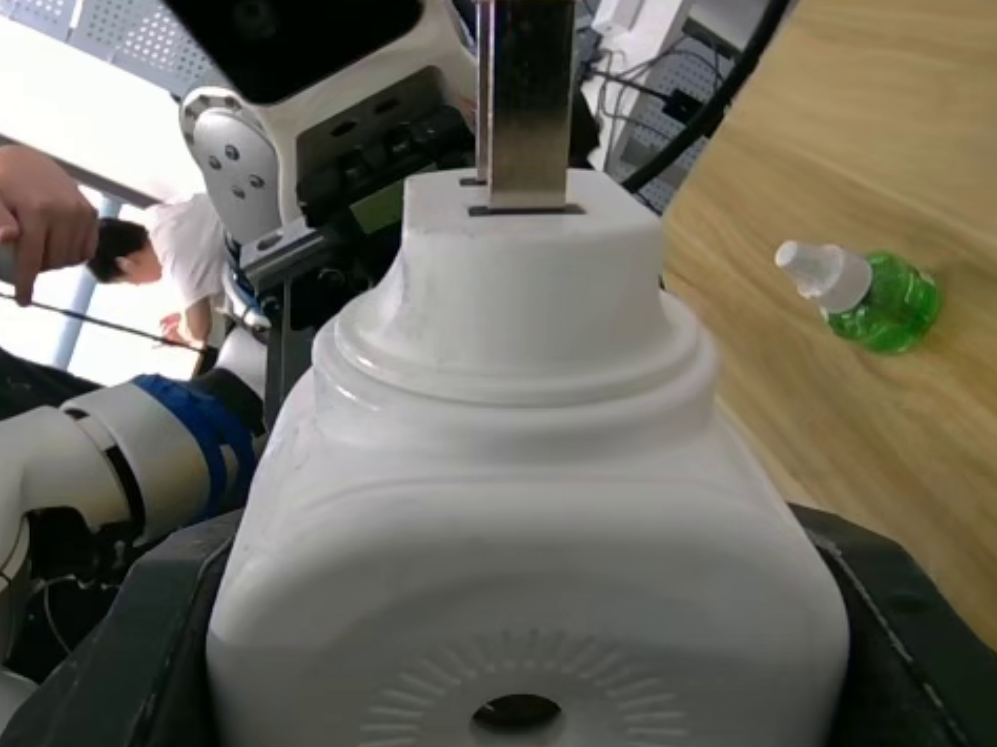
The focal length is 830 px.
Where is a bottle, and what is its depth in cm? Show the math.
Pixel: (878, 299)
Edge pixels: (834, 331), (872, 254)
Apparent span = sqrt((872 - 834)^2 + (331 - 254)^2) = 86 px
Actual span ≈ 4.2 cm
Distance from the camera = focal length * actual span / apparent span = 830 * 4.2 / 86 = 40.5 cm
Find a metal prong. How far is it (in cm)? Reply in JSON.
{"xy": [533, 106], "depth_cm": 7.1}
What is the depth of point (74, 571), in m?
0.294
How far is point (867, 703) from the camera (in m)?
0.068
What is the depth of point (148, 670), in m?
0.065
